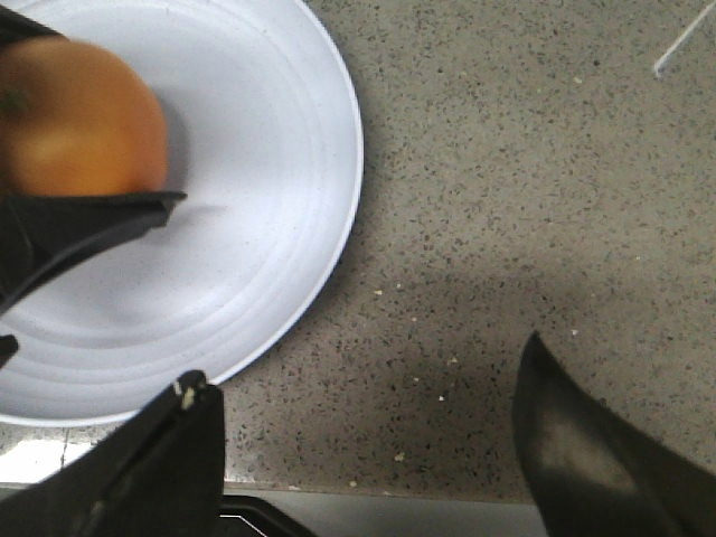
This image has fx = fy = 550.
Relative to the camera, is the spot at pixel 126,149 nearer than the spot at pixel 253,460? yes
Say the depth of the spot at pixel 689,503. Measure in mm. 65 millimeters
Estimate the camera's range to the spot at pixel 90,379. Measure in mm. 230 millimeters
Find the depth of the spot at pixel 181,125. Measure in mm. 271 millimeters
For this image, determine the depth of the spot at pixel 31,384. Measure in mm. 226 millimeters
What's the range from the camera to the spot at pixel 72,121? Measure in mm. 192 millimeters
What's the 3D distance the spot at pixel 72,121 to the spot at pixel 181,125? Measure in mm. 82 millimeters
